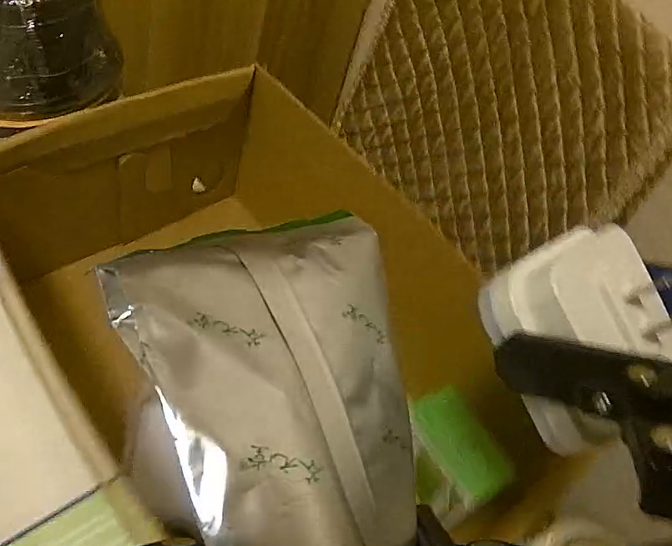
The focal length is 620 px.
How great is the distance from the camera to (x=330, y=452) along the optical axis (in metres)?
0.102

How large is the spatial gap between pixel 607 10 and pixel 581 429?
23.59 inches

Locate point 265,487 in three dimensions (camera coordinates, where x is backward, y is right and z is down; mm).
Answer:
(-97, -12, 35)

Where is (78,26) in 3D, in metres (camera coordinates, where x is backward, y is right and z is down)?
(-0.413, -0.189, -0.190)

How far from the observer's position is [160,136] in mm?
409

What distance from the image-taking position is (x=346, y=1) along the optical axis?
89.6cm

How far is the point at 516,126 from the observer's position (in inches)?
28.36

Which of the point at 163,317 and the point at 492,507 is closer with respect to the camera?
the point at 163,317

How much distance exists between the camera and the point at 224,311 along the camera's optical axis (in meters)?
0.105

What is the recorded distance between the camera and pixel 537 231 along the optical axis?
0.746 meters

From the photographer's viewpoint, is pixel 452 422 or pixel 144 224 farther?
pixel 144 224

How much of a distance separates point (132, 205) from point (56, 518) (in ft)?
0.736

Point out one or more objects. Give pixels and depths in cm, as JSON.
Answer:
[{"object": "green packet", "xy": [462, 442], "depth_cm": 28.3}, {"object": "adapter", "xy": [574, 304], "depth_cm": 12.8}, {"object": "open cardboard box", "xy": [48, 170], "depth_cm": 36.1}, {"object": "silver foil pouch", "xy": [265, 404], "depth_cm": 10.1}]

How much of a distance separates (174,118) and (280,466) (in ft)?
1.163

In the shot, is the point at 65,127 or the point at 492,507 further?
the point at 65,127

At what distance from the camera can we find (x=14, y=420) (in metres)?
0.355

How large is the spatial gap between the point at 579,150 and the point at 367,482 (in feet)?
2.149

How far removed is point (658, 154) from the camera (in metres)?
0.600
